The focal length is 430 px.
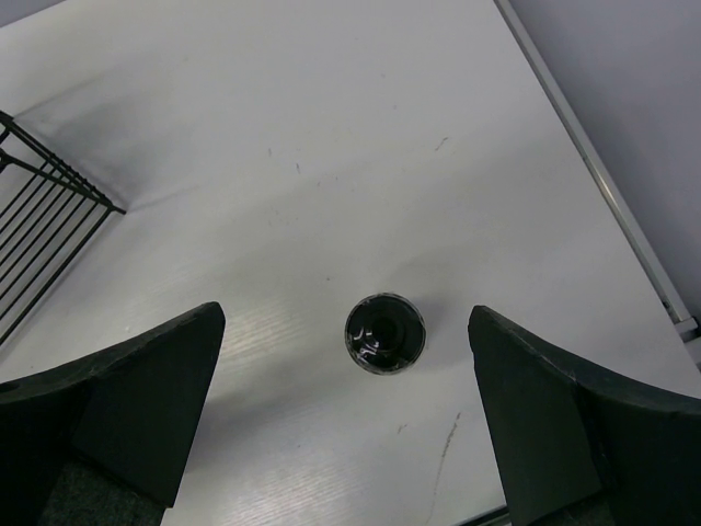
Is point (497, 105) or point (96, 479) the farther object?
point (497, 105)

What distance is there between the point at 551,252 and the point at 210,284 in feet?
1.100

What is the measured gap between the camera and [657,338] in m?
0.390

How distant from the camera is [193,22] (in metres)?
0.491

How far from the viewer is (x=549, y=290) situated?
404mm

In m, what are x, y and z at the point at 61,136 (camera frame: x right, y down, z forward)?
(-0.335, -0.140, 0.479)

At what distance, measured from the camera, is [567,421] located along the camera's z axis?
7.6 cm

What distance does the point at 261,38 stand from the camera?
47.9 cm

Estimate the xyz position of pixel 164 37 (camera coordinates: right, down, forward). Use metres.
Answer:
(-0.224, -0.257, 0.490)

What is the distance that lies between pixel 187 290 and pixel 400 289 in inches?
8.40

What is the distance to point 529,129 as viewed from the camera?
434 mm

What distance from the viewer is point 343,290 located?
0.420 meters

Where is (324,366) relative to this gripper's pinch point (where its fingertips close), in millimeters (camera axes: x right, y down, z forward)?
(-28, 81, 260)

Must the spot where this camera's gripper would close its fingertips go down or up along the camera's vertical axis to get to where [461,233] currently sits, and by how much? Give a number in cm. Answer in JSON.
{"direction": "up", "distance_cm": 4.5}

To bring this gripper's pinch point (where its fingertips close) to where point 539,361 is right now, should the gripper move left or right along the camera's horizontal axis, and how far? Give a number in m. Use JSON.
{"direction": "right", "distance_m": 0.044}

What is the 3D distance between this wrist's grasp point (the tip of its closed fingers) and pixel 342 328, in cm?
26.9

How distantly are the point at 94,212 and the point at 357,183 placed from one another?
0.282 meters

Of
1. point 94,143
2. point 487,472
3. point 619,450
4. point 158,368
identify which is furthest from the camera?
point 94,143

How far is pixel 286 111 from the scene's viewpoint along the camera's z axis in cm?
46.0

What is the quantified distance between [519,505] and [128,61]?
56.9 centimetres

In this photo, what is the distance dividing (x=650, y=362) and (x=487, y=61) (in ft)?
1.095

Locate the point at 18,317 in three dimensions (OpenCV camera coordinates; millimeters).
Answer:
(-356, 58, 443)

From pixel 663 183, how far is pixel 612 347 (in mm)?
160

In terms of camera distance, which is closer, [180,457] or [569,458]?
[569,458]

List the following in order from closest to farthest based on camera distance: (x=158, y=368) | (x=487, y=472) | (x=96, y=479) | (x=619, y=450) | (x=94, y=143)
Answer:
1. (x=619, y=450)
2. (x=96, y=479)
3. (x=158, y=368)
4. (x=487, y=472)
5. (x=94, y=143)

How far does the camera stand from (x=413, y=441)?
391 mm
